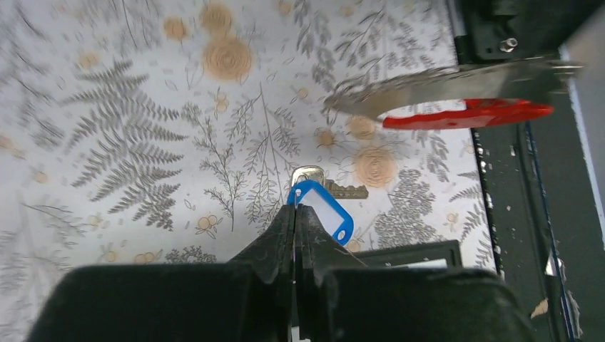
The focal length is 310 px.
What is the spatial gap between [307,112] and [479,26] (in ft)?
0.683

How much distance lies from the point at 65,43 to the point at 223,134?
16.1 centimetres

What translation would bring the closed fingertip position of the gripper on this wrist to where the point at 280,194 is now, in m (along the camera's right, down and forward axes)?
(-0.019, 0.000, 0.129)

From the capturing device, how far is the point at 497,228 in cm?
30.2

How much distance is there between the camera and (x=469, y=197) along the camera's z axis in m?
0.303

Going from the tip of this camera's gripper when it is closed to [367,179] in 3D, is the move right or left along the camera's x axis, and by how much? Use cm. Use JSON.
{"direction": "right", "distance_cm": 6.2}

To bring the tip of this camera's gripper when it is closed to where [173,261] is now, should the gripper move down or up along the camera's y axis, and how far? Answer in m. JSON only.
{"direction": "down", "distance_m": 0.056}

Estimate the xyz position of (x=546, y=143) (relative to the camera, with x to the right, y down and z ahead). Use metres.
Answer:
(0.254, -0.032, 0.318)

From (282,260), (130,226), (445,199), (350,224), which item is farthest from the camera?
(445,199)

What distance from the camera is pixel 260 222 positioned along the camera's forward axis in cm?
27.3

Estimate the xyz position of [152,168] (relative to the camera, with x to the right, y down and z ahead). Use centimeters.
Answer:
(-13.2, -0.5, 26.7)

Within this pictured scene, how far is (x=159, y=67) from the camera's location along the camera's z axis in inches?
10.95

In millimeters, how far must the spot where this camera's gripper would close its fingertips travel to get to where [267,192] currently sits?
132

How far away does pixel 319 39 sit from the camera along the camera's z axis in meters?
0.302

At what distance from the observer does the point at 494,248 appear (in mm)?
301

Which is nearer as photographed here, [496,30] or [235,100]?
[235,100]

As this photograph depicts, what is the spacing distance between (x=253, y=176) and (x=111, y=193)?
0.397 ft

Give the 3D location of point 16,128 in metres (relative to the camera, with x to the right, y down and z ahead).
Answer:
(-0.243, -0.039, 0.256)

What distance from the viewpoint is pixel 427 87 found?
177mm

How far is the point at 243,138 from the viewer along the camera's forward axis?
0.920 ft

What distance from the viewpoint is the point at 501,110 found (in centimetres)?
19.5

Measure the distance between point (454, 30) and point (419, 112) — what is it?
104mm

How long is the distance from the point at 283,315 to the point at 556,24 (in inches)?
5.41

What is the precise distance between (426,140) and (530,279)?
172 mm

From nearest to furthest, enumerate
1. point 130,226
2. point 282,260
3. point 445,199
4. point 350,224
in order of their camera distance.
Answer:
point 282,260 < point 350,224 < point 130,226 < point 445,199

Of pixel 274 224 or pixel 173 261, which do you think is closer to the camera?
pixel 274 224

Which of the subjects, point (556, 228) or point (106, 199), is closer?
point (106, 199)
